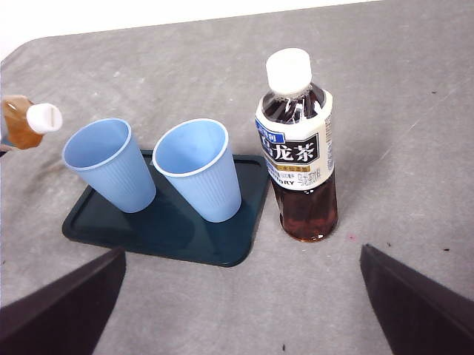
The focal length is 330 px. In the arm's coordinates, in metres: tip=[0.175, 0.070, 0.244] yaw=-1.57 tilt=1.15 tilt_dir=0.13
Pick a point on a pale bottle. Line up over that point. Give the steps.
Pale bottle: pixel (29, 123)
Going straight down, the gripper lands: below the image
Error right in the image ≈ -0.270 m
Error up in the image ≈ 0.243 m
Image right, in the arm's axes = (cos(yaw), sin(yaw)) = (cos(-1.57), sin(-1.57)) = (0.001, -1.000)
Image up, in the arm's axes = (-sin(yaw), cos(yaw)) = (1.000, 0.001)
Move = error right · image right + error up · image up = -0.270 · (0.001, -1.000) + 0.243 · (1.000, 0.001) = (0.243, 0.270) m
Goal = tip + move = (0.175, 0.070) + (0.243, 0.270) = (0.418, 0.340) m
Distance to move = √(0.243² + 0.270²) = 0.363 m
Lined up before moving (within 0.02 m)? 0.363 ≥ 0.02, so no
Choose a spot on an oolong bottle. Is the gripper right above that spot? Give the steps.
Oolong bottle: pixel (298, 148)
Going straight down, the gripper lands: below the image
Error right in the image ≈ 0.023 m
Error up in the image ≈ 0.127 m
Image right, in the arm's axes = (cos(yaw), sin(yaw)) = (cos(-1.57), sin(-1.57)) = (0.001, -1.000)
Image up, in the arm's axes = (-sin(yaw), cos(yaw)) = (1.000, 0.001)
Move = error right · image right + error up · image up = 0.023 · (0.001, -1.000) + 0.127 · (1.000, 0.001) = (0.127, -0.023) m
Goal = tip + move = (0.175, 0.070) + (0.127, -0.023) = (0.302, 0.047) m
Distance to move = √(0.127² + (-0.023)²) = 0.129 m
Lined up (within 0.02 m)? 0.129 ≥ 0.02, so no
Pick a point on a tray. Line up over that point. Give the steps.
Tray: pixel (186, 239)
Going straight down, the gripper lands: below the image
Error right in the image ≈ -0.131 m
Error up in the image ≈ 0.158 m
Image right, in the arm's axes = (cos(yaw), sin(yaw)) = (cos(-1.57), sin(-1.57)) = (0.001, -1.000)
Image up, in the arm's axes = (-sin(yaw), cos(yaw)) = (1.000, 0.001)
Move = error right · image right + error up · image up = -0.131 · (0.001, -1.000) + 0.158 · (1.000, 0.001) = (0.158, 0.131) m
Goal = tip + move = (0.175, 0.070) + (0.158, 0.131) = (0.333, 0.201) m
Distance to move = √(0.158² + 0.131²) = 0.205 m
Lined up before moving (within 0.02 m)? 0.205 ≥ 0.02, so no
